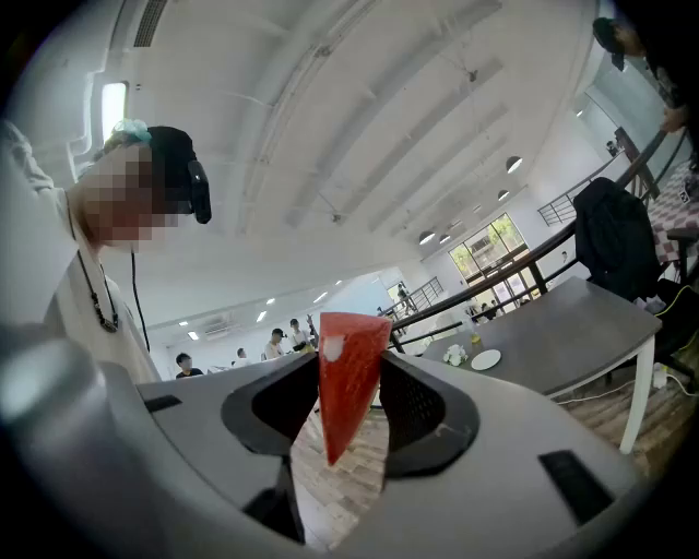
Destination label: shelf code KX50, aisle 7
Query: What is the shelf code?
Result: The shelf code is KX50.
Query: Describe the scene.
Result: A gripper holds a red, wedge-shaped object in a large white room with a high ceiling. A person wearing headgear, with their face pixelated, is on the left, and other people are in the background. On the right are a grey table with a white plate, a dark railing and a chair with something black over it.
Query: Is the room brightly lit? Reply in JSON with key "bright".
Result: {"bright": true}
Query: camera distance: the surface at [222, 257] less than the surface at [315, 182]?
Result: yep
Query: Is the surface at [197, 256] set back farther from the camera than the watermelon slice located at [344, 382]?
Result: yep
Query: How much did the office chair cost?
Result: Can't tell from the photo.
